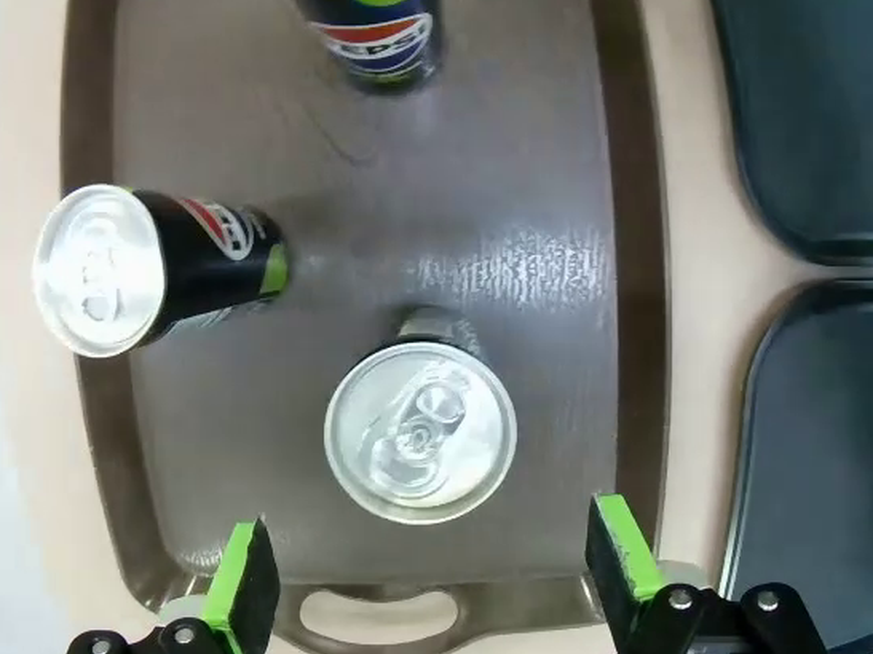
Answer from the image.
> In the photo, does the brown tray at pixel 560,214 lie right or left of the Pepsi can at pixel 371,11?
right
> relative to the camera, is the Pepsi can at pixel 371,11 farther or closer than the brown tray at pixel 560,214?
closer
> Image-space vertical direction needed to move the upright black can at pixel 420,429 onto the Pepsi can at pixel 371,11: up or down?
up
> Compared to the upright black can at pixel 420,429, does the brown tray at pixel 560,214 lie to the left or the right in this wrist-camera image?
right
> Does the upright black can at pixel 420,429 need to move down or up in the image so that it reaches the brown tray at pixel 560,214?
up
> I'm curious, is the upright black can at pixel 420,429 wider than 130 millimeters? Write 1 for yes and 0 for no.
0
